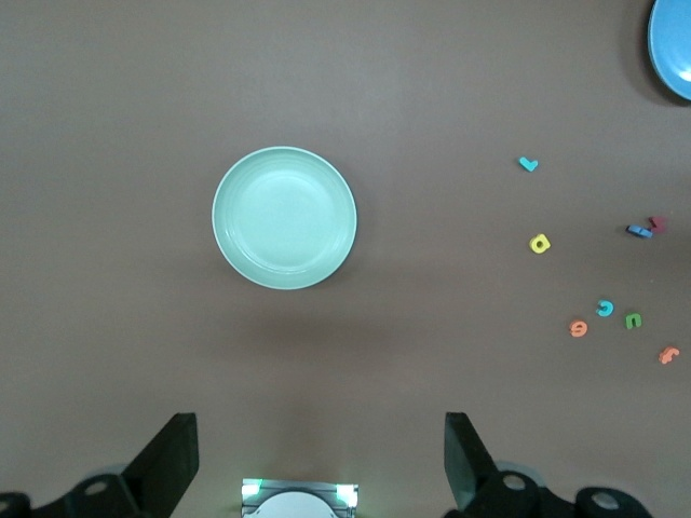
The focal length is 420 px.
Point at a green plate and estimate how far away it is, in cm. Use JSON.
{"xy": [284, 218], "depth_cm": 59.6}
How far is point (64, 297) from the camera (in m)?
0.615
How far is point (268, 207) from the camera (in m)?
0.592
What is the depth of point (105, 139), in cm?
56.6
